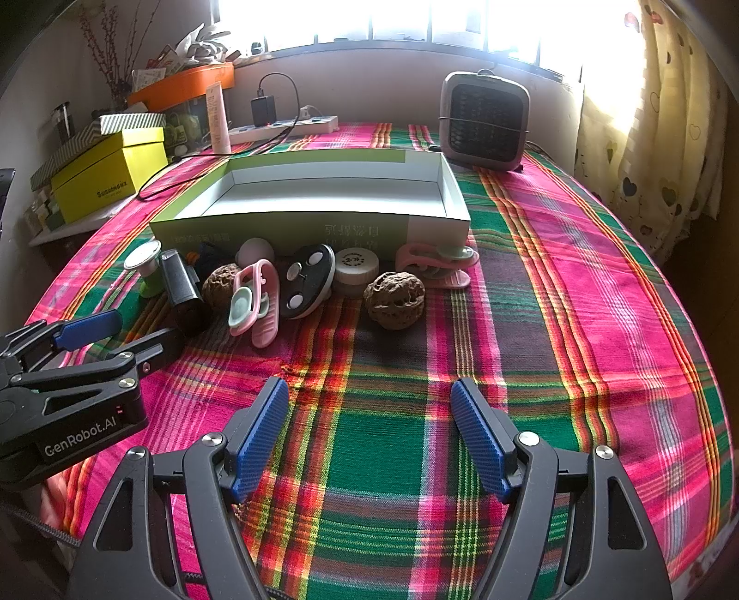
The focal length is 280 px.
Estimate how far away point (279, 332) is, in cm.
14.7
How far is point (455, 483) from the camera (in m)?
0.09
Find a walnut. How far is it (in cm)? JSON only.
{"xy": [393, 298], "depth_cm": 13.3}
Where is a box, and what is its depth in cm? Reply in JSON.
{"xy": [375, 199], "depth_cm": 24.4}
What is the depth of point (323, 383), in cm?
12.6
